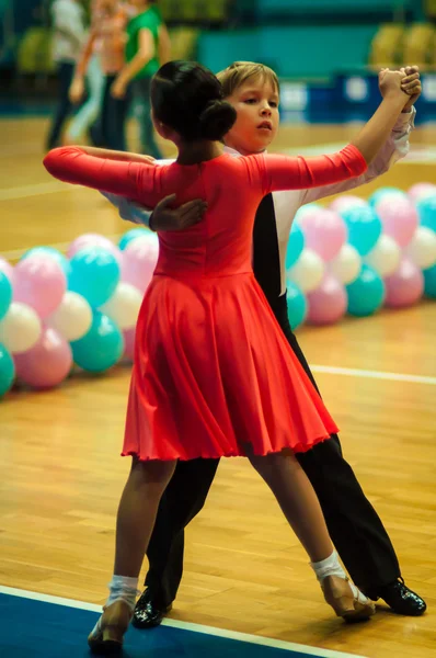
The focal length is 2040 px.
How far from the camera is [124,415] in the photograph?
770 centimetres

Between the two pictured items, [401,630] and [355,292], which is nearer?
[401,630]

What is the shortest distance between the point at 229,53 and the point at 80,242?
72.3ft

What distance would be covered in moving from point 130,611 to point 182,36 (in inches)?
1035

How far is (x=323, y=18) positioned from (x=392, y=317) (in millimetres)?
21316

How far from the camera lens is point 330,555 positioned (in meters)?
4.34

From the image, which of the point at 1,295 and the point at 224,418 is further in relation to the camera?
the point at 1,295

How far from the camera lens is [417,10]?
98.3 ft

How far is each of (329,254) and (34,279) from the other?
2103mm

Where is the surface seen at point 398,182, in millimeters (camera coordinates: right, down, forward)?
(1451, -1178, 16401)

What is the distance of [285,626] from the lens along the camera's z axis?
4.56m

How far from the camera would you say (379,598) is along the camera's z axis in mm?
4795

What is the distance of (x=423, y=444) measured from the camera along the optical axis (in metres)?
6.94

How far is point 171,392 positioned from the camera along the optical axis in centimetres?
415

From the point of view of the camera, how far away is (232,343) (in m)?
4.11

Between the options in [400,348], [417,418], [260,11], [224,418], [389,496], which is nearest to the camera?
[224,418]

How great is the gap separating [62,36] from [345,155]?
51.5 ft

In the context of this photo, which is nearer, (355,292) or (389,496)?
(389,496)

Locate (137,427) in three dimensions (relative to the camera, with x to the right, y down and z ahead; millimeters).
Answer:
(-164, 199, 4143)

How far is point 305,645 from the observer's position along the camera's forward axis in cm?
436

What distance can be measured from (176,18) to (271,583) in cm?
2717

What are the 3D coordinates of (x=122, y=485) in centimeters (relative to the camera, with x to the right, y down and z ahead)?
(-30, 49, 638)

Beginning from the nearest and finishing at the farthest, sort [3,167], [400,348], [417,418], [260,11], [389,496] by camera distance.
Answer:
[389,496]
[417,418]
[400,348]
[3,167]
[260,11]
